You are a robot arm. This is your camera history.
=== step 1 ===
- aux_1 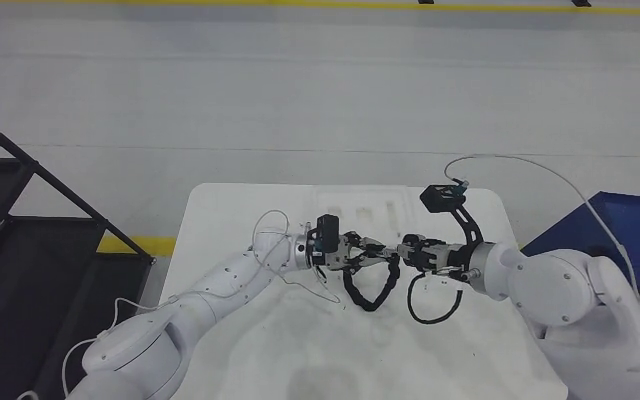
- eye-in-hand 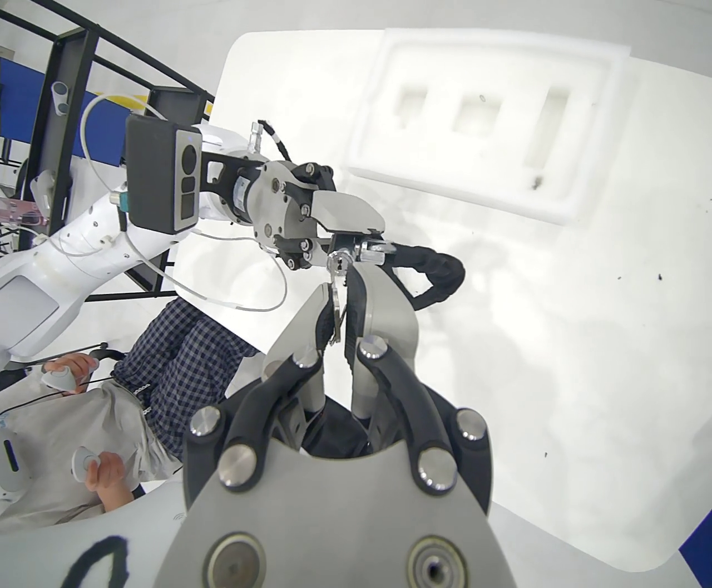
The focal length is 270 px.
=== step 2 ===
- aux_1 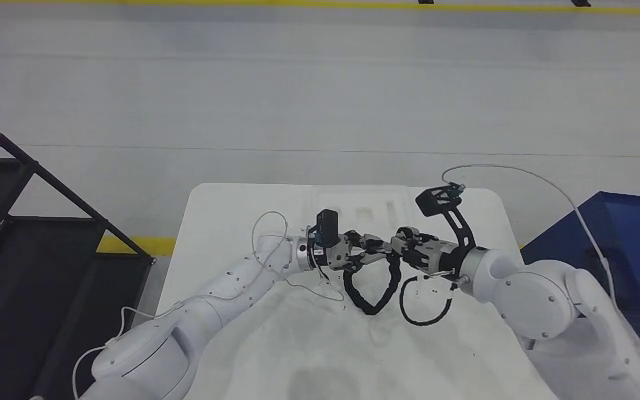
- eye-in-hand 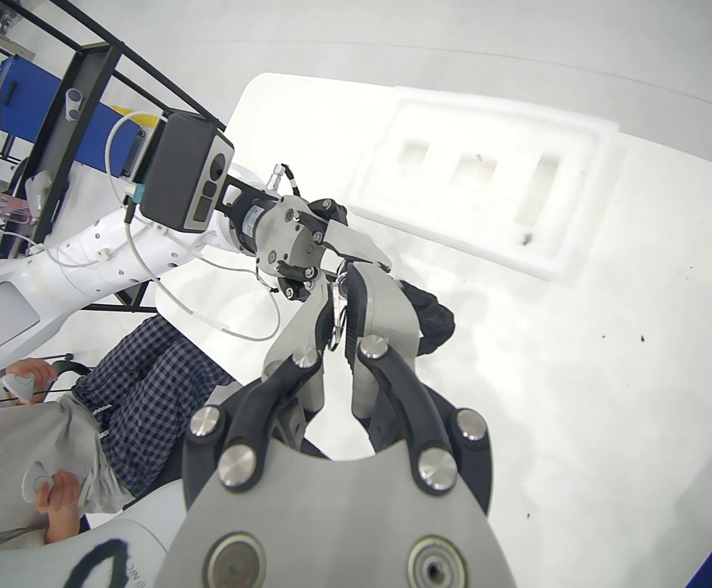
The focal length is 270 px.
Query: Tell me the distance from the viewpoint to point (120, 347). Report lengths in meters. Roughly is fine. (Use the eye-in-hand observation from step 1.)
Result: Around 1.72 meters.
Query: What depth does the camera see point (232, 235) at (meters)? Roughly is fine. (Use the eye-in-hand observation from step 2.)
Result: Around 0.27 meters.
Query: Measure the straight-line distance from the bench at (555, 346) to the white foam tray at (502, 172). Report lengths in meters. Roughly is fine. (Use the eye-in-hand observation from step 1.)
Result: Around 0.23 meters.
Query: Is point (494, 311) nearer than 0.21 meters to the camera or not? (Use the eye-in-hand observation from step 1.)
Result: No.
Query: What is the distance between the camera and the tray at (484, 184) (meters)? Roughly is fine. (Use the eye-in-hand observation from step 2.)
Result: Around 0.35 meters.
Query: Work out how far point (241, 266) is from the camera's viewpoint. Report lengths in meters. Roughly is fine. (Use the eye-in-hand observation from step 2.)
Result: Around 0.52 meters.
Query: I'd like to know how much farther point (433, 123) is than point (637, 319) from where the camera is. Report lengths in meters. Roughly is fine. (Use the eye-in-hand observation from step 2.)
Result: Around 0.09 meters.
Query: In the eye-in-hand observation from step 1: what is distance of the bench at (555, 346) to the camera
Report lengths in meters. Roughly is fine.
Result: Around 0.33 meters.
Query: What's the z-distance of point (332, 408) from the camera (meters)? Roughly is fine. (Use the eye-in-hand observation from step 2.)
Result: Around 0.42 meters.
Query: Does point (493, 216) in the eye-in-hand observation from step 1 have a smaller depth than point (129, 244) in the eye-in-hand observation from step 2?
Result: No.
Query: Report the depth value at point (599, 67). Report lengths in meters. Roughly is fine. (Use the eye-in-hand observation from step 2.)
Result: Around 0.82 meters.
